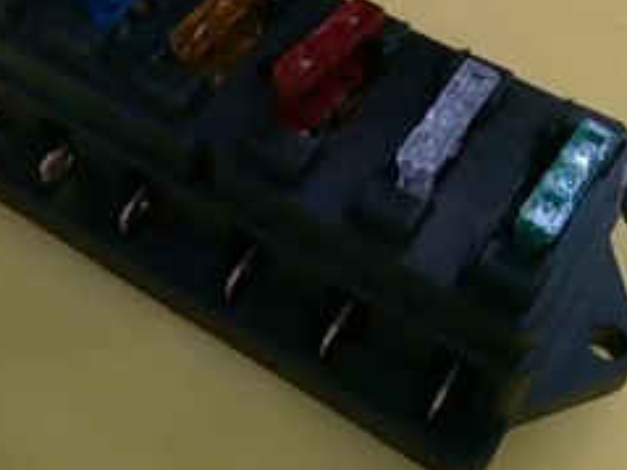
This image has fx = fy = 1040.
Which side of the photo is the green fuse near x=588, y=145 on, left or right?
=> right
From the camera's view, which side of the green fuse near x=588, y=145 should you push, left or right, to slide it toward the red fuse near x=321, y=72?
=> right
